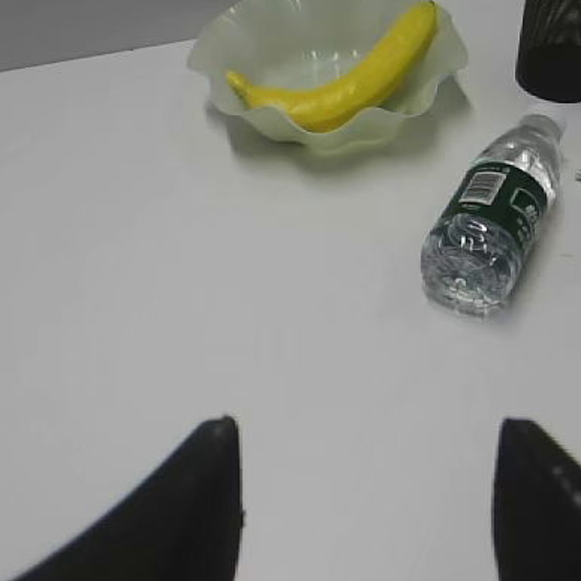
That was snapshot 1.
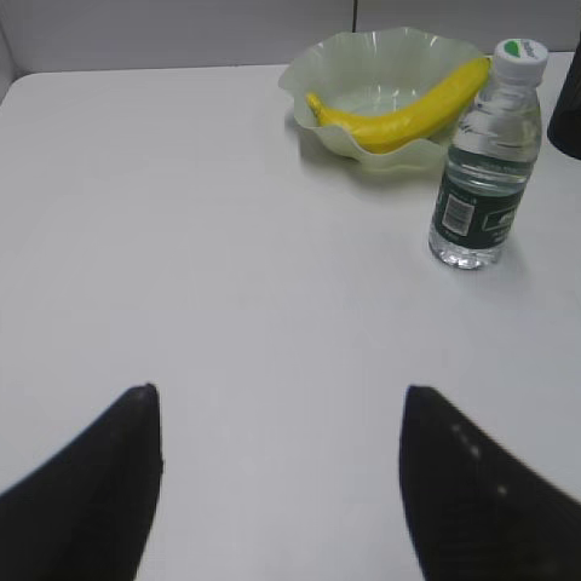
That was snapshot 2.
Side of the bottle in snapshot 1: right.
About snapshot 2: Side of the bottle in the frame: right.
